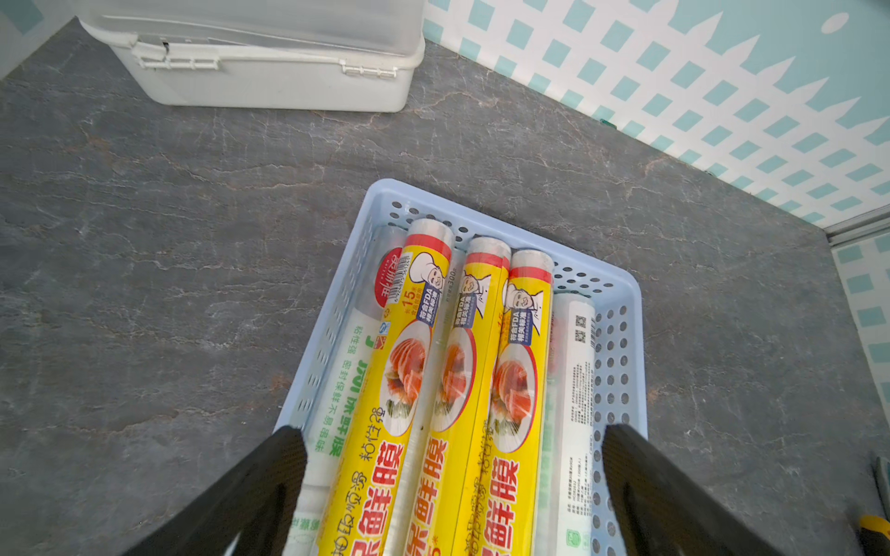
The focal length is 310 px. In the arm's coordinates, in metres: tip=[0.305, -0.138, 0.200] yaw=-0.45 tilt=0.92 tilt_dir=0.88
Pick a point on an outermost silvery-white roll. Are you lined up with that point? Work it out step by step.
Outermost silvery-white roll: at (563, 522)
Going straight down, the gripper lands at: (396, 430)
Gap right in the image ≈ 0.134 m
Gap up in the image ≈ -0.062 m
Image right, in the arm's axes = (cos(yaw), sin(yaw)) = (cos(-0.45), sin(-0.45)) = (0.900, -0.435)
Image up, in the arm's axes = (-sin(yaw), cos(yaw)) = (0.435, 0.900)
Move = gap right * image right + gap up * image up = 0.134 * (0.900, -0.435) + (-0.062) * (0.435, 0.900) = (0.094, -0.114) m
Goal = tip + move = (0.305, -0.138) + (0.094, -0.114) = (0.399, -0.252) m
Distance to move = sqrt(0.094^2 + (-0.114)^2) = 0.148 m
Lined up (within 0.02 m)? 0.148 >= 0.02, so no
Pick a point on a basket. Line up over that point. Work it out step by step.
Basket: at (397, 203)
Going straight down, the gripper lands at: (396, 430)
Gap right in the image ≈ -0.008 m
Gap up in the image ≈ 0.158 m
Image right, in the arm's axes = (cos(yaw), sin(yaw)) = (cos(-0.45), sin(-0.45)) = (0.900, -0.435)
Image up, in the arm's axes = (-sin(yaw), cos(yaw)) = (0.435, 0.900)
Move = gap right * image right + gap up * image up = -0.008 * (0.900, -0.435) + 0.158 * (0.435, 0.900) = (0.062, 0.146) m
Goal = tip + move = (0.305, -0.138) + (0.062, 0.146) = (0.367, 0.008) m
Distance to move = sqrt(0.062^2 + 0.146^2) = 0.159 m
Lined up already (within 0.02 m)? 0.159 >= 0.02, so no
